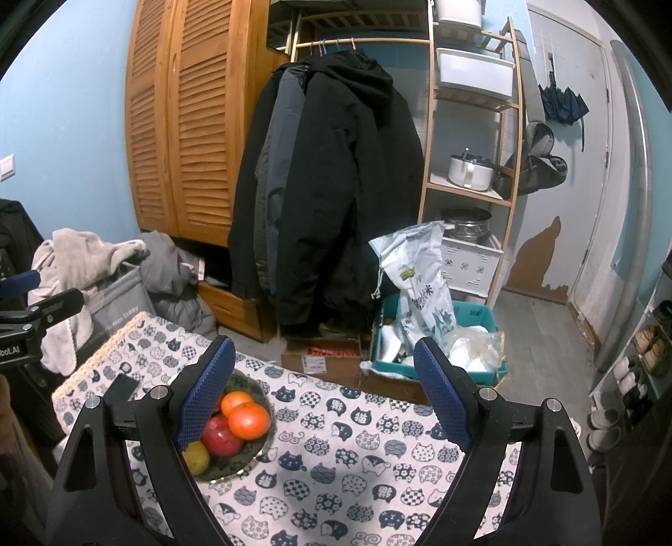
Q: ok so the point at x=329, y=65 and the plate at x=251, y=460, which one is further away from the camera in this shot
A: the point at x=329, y=65
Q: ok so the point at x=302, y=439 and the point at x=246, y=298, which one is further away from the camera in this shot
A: the point at x=246, y=298
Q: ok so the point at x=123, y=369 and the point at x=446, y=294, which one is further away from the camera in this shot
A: the point at x=446, y=294
